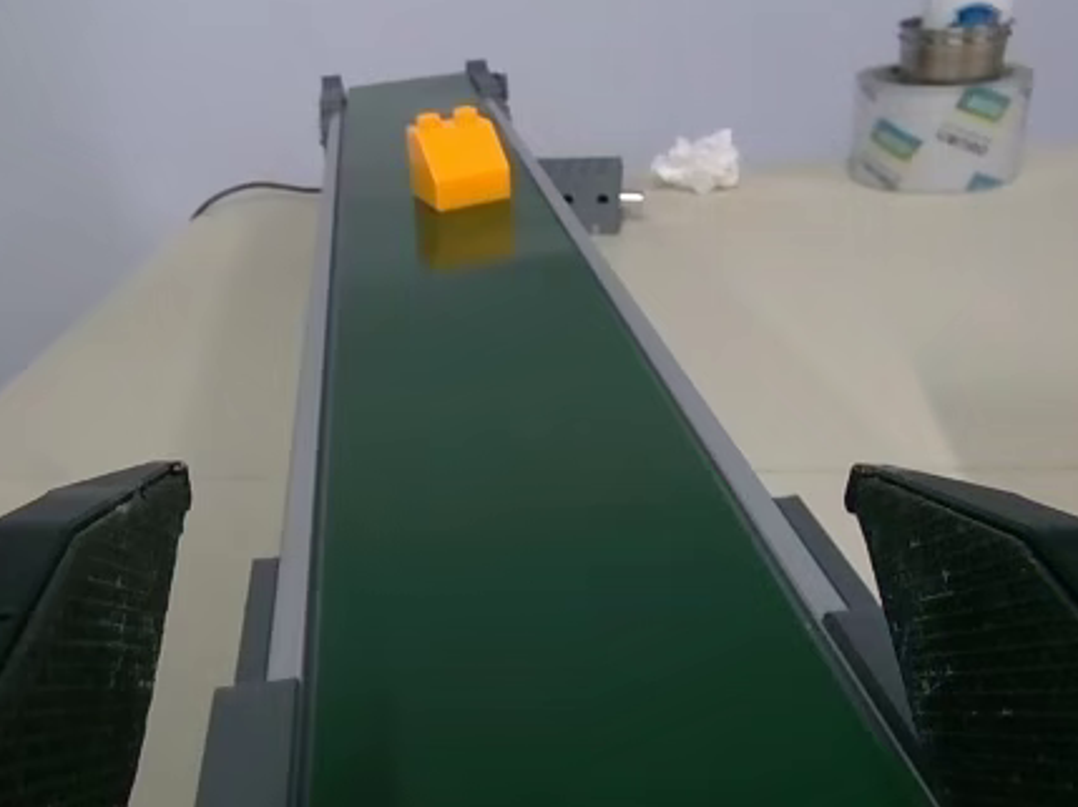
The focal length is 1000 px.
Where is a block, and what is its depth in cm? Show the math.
Location: (456, 152)
Edges: (409, 168), (500, 149)
Apparent size = sqrt((500 - 409)^2 + (168 - 149)^2) = 93 px
True size: about 3.5 cm
Depth = focal length * true size / apparent size = 1000 * 3.5 / 93 = 37.6 cm
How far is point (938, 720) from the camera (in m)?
0.088
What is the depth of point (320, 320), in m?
0.271
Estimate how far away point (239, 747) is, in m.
0.127
